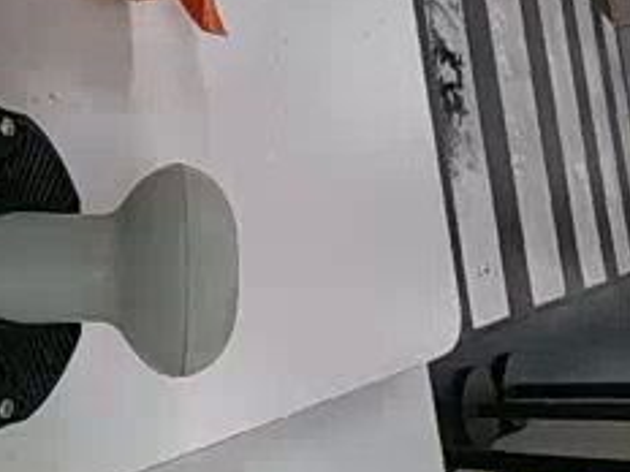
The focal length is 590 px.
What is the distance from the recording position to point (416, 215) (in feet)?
1.67

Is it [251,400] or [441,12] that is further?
[441,12]

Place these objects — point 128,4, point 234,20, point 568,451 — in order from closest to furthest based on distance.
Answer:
point 128,4, point 234,20, point 568,451

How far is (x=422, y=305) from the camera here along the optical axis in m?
0.50

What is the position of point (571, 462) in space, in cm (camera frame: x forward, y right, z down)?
(129.9, 55.2, 49.2)

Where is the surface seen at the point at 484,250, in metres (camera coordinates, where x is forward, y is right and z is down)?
(2.602, 0.721, 0.067)

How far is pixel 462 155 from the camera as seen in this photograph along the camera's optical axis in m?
2.56

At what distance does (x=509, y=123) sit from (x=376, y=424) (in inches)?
111.89

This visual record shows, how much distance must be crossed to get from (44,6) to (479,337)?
2360 millimetres

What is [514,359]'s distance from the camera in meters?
2.68

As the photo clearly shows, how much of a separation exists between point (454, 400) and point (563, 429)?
798mm

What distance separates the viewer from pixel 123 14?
0.978 feet

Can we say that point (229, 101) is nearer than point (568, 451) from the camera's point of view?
Yes

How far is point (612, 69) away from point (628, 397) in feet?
13.18

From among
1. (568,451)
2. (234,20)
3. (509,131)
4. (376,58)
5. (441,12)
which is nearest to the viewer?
(234,20)

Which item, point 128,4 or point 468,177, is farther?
point 468,177

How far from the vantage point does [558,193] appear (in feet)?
11.72

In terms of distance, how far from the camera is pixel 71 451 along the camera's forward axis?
0.24 m

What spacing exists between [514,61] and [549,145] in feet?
1.91

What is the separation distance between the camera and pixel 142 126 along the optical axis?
11.67 inches

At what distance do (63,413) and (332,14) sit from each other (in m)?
0.35

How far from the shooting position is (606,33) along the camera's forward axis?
545.3 cm

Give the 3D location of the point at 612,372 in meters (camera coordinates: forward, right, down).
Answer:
(3.962, 1.925, 0.898)
